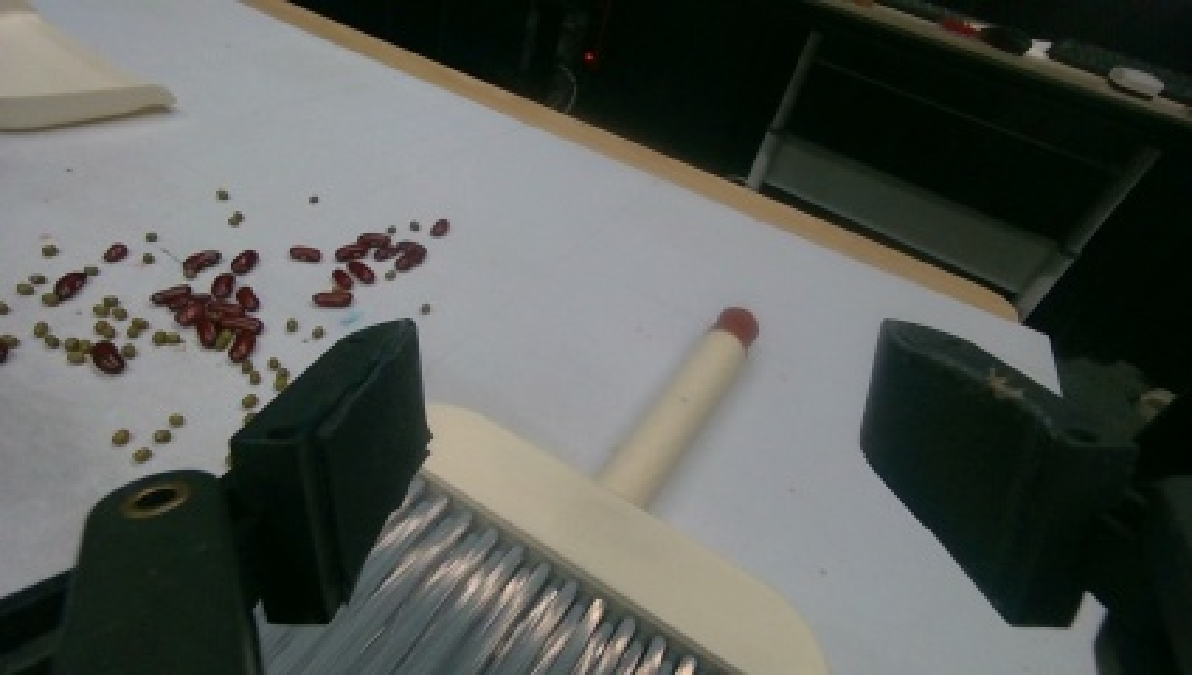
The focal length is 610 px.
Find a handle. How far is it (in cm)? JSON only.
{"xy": [633, 471], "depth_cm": 23.2}
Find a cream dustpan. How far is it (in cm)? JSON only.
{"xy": [46, 99], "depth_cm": 32.5}
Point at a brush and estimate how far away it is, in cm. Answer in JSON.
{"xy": [527, 577], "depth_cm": 18.0}
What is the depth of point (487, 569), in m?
0.180
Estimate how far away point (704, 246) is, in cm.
39.7
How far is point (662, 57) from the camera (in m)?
1.786
